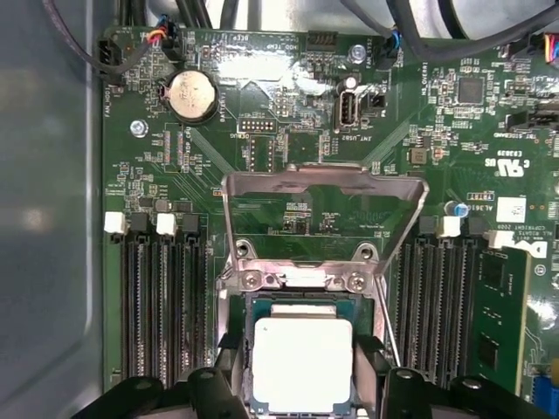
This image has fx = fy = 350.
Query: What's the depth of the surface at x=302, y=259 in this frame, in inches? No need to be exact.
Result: 6 inches
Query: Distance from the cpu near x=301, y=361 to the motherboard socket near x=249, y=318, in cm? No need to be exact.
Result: 3 centimeters
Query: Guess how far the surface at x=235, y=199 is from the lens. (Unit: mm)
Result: 156 millimeters
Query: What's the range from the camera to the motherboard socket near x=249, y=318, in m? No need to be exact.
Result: 0.16 meters
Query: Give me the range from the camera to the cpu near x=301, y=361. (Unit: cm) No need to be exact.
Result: 14 centimeters
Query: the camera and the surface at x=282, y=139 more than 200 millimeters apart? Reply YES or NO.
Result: NO
